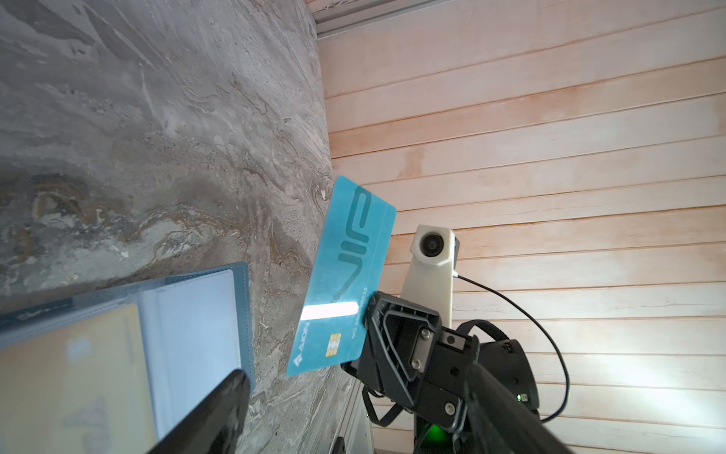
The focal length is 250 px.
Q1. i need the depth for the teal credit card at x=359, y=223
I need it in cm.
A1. Depth: 12.5 centimetres.

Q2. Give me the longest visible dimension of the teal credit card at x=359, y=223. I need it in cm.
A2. Around 8.5 centimetres, longest side.

